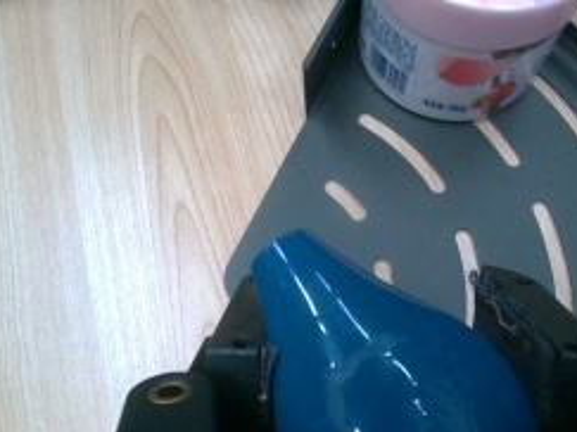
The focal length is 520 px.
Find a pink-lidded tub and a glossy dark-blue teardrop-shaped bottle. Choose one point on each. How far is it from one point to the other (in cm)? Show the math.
Pink-lidded tub: at (454, 53), depth ≈ 20.9 cm
Glossy dark-blue teardrop-shaped bottle: at (407, 428), depth ≈ 7.0 cm
Difference in the image plane ≈ 12.0 cm
Depth difference = 20.9 - 7.0 = 13.9 cm
Straight-line distance = √(difference in the image plane² + depth difference²) = √(12.0² + 13.9²) = 18.4 cm
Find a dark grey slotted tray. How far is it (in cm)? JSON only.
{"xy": [407, 231], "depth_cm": 23.9}
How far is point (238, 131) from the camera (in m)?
0.254
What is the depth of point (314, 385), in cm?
7.6
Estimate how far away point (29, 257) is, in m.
0.233
